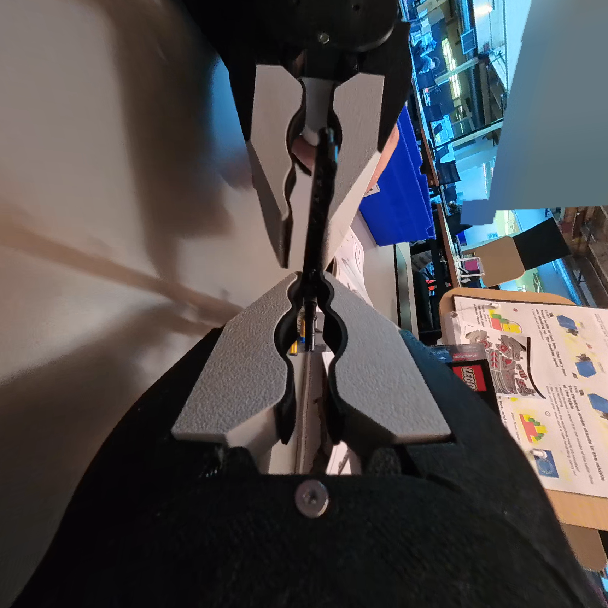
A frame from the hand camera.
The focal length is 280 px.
Prompt: In the actual world, point [65, 27] is how far from point [256, 125]?
(A) 6.1 cm (B) 16.9 cm (C) 10.2 cm
Response: C

Prompt: Is distance camera to point [432, 304] smaller than 120 cm?
(A) No (B) Yes
Response: A

Prompt: For point [489, 329] and point [289, 435], which is farther from the camera?
(A) point [289, 435] (B) point [489, 329]
Response: B

Prompt: If I drew a straight line from point [289, 435] to point [156, 111], how long would it be?
(A) 40.6 cm (B) 82.5 cm (C) 9.8 cm (D) 20.0 cm
Response: D

Prompt: Point [156, 111] is how far from the camera?
(A) 3.8 cm (B) 10.4 cm (C) 17.3 cm (D) 6.3 cm
Response: C

Prompt: If I'm looking through this camera, how far away is point [512, 285]?
(A) 486.1 cm (B) 225.4 cm
Response: A

